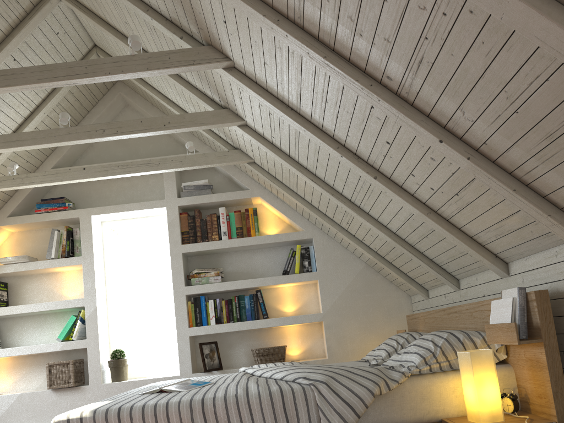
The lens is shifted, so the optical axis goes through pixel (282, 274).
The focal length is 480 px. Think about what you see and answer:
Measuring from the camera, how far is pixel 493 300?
6.52ft

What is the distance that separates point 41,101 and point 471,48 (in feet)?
10.6

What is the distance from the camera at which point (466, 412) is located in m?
1.75

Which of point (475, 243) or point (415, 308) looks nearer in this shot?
point (475, 243)

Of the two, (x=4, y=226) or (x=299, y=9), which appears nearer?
(x=299, y=9)

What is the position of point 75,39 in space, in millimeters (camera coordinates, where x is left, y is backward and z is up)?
(1424, -3334, 1615)

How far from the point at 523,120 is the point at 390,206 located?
44.9 inches

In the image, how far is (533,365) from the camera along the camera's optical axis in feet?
5.62

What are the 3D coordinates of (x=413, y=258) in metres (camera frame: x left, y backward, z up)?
(-0.74, -2.70, 0.09)

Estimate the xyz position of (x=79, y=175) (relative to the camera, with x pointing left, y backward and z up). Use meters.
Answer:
(1.40, -3.34, 0.68)

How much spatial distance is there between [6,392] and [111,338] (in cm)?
93

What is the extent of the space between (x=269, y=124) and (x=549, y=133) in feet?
5.15

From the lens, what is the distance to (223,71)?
220 centimetres

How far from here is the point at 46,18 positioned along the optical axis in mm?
3030

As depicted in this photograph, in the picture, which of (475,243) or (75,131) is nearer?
(475,243)

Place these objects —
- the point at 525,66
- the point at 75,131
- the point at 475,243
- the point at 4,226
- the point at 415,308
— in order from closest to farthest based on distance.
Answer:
the point at 525,66, the point at 475,243, the point at 75,131, the point at 415,308, the point at 4,226

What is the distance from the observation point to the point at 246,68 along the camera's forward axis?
2112 millimetres

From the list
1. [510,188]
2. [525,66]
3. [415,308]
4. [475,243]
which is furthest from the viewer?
[415,308]

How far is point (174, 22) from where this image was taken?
2.21 m

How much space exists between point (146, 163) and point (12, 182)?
93 centimetres

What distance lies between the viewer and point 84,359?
3.91m

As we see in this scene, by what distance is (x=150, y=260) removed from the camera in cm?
417

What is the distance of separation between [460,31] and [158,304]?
3433mm
